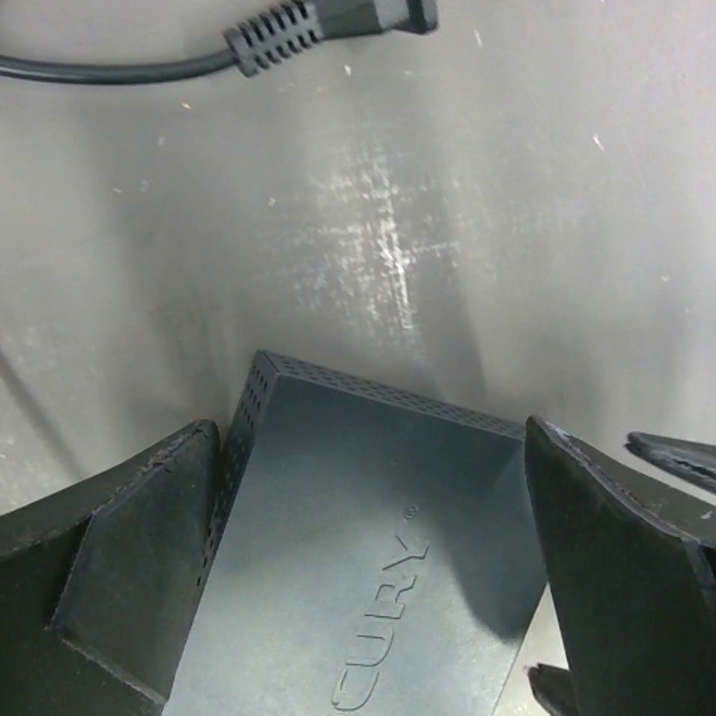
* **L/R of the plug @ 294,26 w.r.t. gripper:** left
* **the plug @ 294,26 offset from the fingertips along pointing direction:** 4.7 cm
